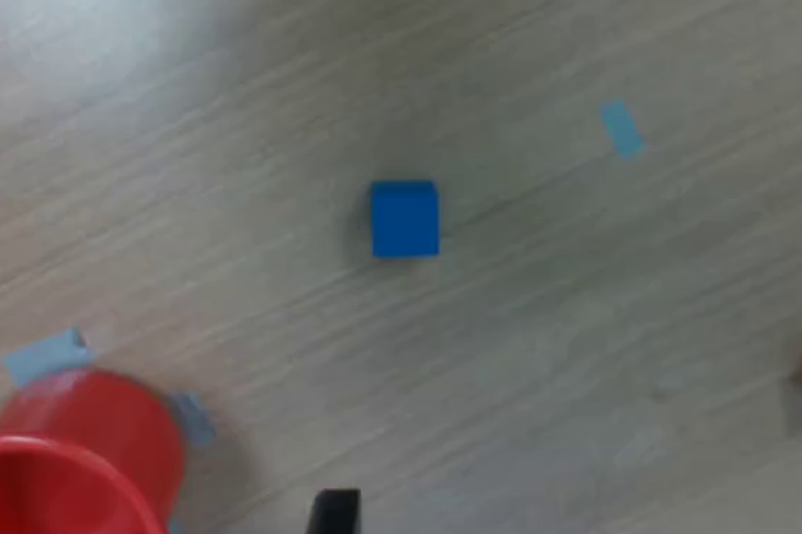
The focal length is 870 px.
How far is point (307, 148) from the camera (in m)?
0.35
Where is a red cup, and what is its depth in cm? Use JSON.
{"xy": [68, 451], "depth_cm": 29.2}
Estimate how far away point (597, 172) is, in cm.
36.1
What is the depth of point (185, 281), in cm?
35.9
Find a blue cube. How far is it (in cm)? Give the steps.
Location: (406, 206)
Opposite edges: (405, 182), (405, 256)
Apparent size = 256 - 182 = 74 px
Physical size ≈ 2.9 cm
Depth = focal length · physical size / apparent size = 870 · 2.9 / 74 = 34.1 cm
